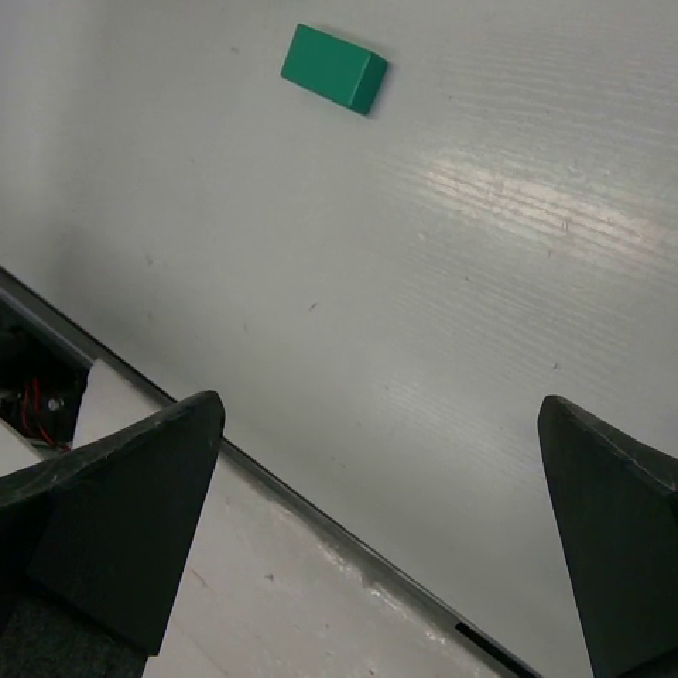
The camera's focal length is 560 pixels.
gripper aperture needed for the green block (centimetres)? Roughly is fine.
about 3 cm
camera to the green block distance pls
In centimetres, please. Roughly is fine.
about 29 cm
